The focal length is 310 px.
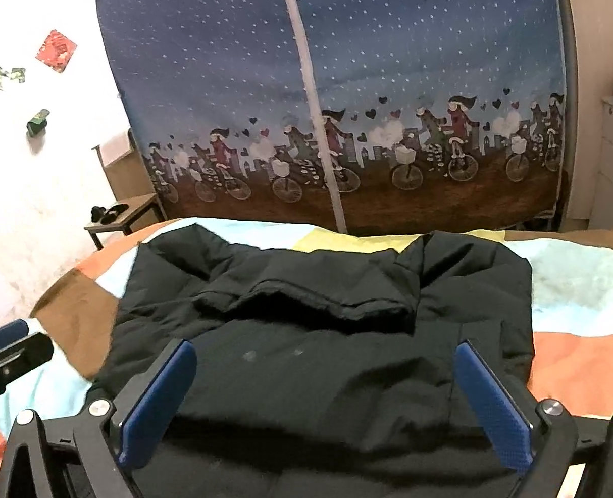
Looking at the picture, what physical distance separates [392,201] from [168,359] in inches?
35.31

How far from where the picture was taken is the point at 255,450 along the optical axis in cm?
22.0

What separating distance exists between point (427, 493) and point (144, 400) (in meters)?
0.223

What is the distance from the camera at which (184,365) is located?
0.329 ft

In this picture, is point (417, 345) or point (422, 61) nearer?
point (417, 345)

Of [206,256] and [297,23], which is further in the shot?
[297,23]

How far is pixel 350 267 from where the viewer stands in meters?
0.326

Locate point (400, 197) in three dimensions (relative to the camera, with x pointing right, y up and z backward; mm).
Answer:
(283, 157, -902)

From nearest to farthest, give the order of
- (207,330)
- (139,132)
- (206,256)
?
1. (207,330)
2. (206,256)
3. (139,132)

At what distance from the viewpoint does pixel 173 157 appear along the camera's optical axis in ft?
3.506

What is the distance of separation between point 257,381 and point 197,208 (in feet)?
3.446

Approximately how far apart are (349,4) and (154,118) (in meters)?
0.777

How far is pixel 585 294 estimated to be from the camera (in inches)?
10.39

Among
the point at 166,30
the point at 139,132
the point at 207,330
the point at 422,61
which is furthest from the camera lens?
the point at 139,132

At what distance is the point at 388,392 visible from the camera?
0.710 ft

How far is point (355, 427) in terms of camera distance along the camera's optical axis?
0.653 ft

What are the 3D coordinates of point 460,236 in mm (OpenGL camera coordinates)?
(178, 16, -330)

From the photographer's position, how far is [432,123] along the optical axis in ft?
2.463

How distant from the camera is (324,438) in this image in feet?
0.643

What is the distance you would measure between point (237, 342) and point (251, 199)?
819mm

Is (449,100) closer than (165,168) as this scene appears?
Yes

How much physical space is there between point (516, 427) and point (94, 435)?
108mm

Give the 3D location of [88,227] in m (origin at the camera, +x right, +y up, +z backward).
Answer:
(-0.968, 0.098, -1.132)
